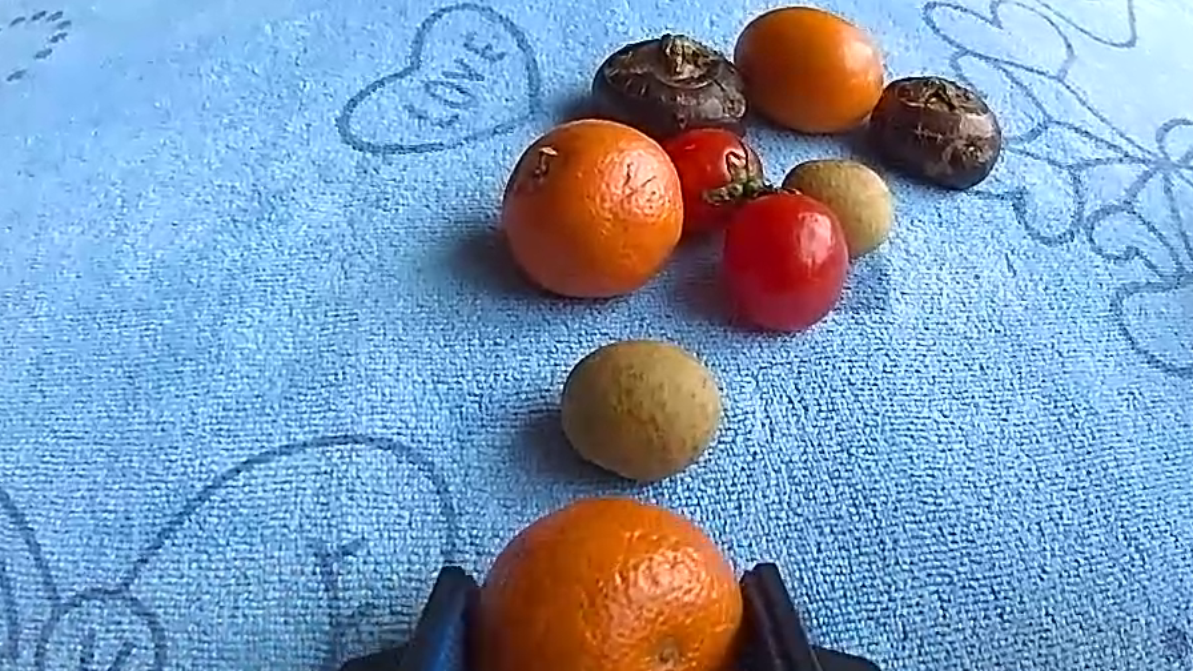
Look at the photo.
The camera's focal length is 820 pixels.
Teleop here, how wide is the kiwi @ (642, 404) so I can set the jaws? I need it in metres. 0.027 m
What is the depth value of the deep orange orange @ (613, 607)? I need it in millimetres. 101 mm
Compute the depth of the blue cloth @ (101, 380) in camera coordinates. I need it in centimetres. 15.3 cm
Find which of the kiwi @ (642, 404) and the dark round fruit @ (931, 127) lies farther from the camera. the dark round fruit
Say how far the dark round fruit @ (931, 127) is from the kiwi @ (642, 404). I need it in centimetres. 12.9 cm
